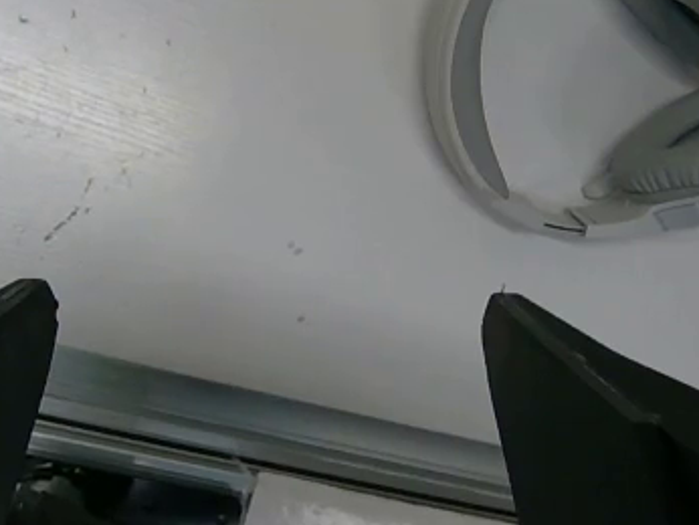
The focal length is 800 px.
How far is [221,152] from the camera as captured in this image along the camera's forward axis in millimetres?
432

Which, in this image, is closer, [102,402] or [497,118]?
[102,402]

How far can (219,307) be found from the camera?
0.44m

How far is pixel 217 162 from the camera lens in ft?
1.42

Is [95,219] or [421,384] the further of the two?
[421,384]

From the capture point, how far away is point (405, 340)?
0.47m

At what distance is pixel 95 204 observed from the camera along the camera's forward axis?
416 mm

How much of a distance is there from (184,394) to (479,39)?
0.842 feet

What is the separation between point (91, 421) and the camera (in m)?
0.43

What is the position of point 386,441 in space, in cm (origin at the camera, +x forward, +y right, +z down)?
(47.7, 2.1, 10.5)

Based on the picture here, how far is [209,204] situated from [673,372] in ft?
1.04

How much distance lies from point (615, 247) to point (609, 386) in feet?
1.41

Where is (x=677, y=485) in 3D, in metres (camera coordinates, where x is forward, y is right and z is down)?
(0.078, 0.031, 0.021)

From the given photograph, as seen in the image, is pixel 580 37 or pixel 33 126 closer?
pixel 33 126

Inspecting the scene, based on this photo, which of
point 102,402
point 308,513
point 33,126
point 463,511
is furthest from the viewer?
point 463,511

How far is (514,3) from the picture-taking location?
47.2cm

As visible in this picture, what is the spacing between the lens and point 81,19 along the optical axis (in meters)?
0.40

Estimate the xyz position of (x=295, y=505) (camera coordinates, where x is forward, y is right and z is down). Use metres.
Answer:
(0.459, -0.031, 0.138)

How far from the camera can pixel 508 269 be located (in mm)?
488

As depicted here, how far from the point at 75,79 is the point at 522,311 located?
34.3 centimetres

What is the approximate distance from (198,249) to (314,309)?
75 millimetres

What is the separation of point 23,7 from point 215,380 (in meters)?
0.23

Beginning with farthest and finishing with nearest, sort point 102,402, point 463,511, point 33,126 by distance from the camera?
point 463,511
point 102,402
point 33,126
